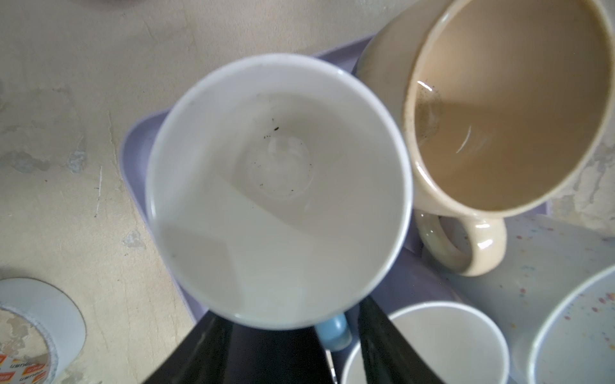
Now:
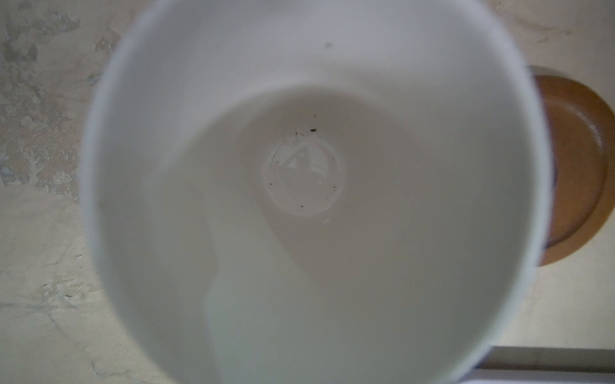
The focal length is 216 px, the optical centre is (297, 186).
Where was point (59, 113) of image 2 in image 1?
out of view
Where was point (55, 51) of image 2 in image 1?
out of view
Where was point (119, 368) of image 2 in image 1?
out of view
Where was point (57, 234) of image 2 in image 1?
out of view
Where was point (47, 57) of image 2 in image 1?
out of view
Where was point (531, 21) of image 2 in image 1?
out of view
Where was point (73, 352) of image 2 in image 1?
out of view
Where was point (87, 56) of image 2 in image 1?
out of view
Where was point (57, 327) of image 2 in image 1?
out of view
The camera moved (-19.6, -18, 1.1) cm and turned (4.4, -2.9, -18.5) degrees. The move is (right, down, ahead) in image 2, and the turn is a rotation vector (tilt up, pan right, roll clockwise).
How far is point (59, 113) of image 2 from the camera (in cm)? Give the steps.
In image 1: out of view, so can't triangulate
Depth by eye ≈ 15.1 cm
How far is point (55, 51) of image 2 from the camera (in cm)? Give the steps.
In image 1: out of view, so can't triangulate
Depth by eye ≈ 14.6 cm
